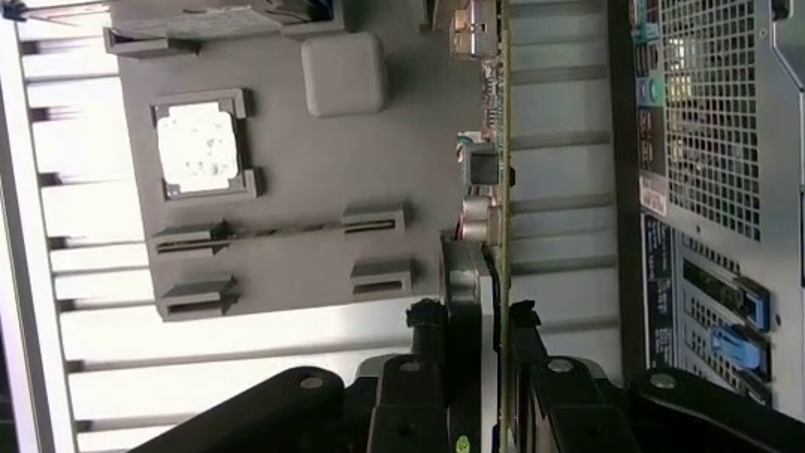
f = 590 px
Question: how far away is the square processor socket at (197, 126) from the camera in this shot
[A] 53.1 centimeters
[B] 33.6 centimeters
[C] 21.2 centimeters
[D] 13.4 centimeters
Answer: B

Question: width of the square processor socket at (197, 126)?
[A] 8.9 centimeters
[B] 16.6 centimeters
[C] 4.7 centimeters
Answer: C

